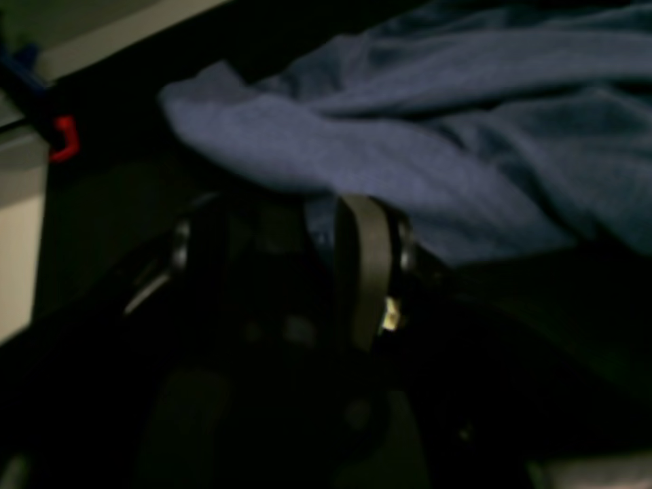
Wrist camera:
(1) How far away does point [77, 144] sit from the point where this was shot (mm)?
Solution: 388
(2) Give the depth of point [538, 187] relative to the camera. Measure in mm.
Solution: 204
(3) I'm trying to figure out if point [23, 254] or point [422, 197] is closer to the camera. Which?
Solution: point [422, 197]
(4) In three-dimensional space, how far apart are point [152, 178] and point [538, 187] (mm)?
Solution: 306
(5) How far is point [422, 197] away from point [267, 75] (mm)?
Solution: 218
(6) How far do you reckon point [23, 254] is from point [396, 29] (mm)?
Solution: 414
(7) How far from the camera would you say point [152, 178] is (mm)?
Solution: 335
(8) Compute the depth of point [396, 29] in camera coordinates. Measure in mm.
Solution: 320
